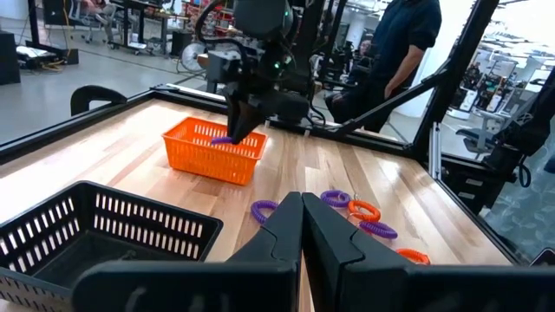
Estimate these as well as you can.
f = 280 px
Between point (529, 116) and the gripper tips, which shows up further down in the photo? the gripper tips
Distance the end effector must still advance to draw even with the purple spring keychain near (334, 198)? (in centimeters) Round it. approx. 33 centimeters
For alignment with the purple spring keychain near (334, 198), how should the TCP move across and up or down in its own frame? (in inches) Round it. right by 3 inches and down by 7 inches
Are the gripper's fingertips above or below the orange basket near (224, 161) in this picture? below
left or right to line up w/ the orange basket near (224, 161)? left
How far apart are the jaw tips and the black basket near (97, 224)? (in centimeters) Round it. approx. 28 centimeters
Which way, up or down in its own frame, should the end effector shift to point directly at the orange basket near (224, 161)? down
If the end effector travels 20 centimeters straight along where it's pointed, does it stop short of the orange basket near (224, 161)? yes
